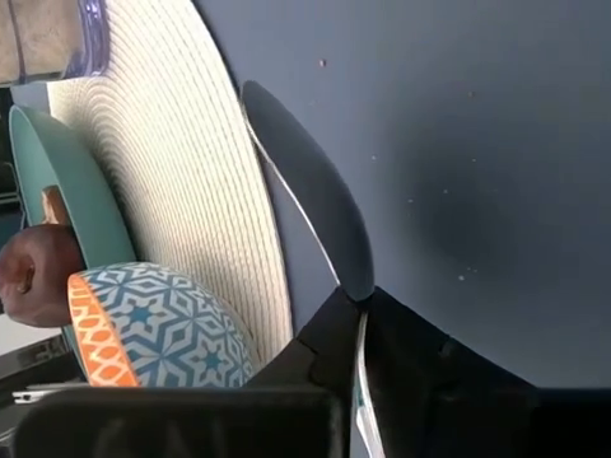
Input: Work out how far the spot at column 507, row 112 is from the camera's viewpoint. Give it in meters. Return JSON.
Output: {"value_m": 0.08}
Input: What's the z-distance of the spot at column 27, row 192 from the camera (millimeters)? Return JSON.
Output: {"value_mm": 399}
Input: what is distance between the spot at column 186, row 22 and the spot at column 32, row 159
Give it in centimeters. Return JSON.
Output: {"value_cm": 30}
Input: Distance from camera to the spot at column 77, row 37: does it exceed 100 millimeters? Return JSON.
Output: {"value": true}
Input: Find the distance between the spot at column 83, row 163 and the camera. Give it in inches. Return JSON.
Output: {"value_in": 10}
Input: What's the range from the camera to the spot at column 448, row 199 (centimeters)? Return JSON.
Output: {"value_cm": 10}
